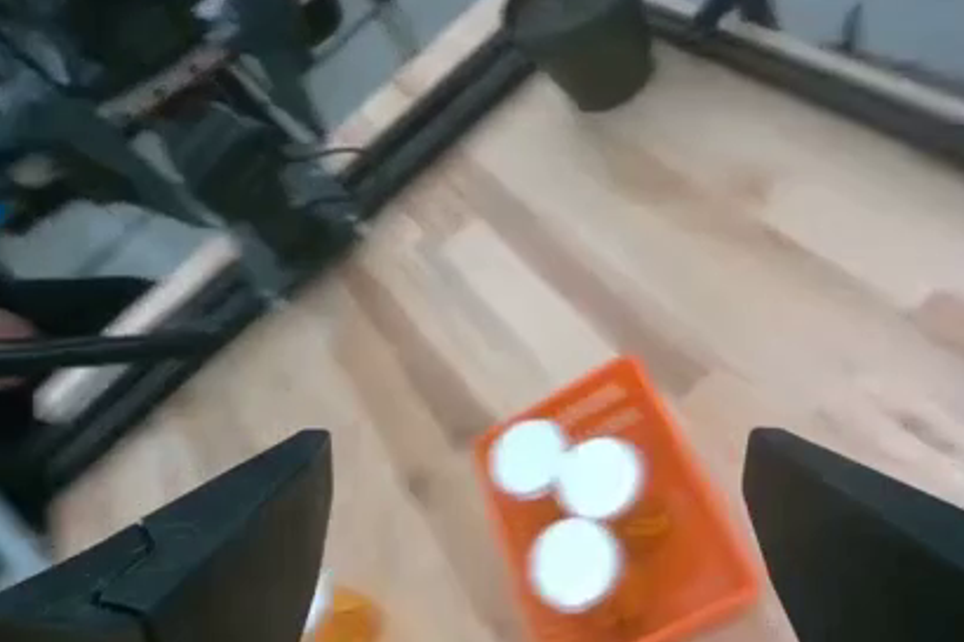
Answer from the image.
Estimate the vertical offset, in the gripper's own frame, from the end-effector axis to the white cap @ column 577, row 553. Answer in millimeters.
down 185
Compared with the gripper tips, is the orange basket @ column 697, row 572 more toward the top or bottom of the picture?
bottom
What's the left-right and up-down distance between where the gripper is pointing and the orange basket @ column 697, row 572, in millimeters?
right 113, then down 214
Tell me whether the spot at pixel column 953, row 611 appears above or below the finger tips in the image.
below
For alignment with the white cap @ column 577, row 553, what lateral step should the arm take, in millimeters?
right 44
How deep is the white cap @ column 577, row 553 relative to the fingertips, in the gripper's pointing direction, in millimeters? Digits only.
221
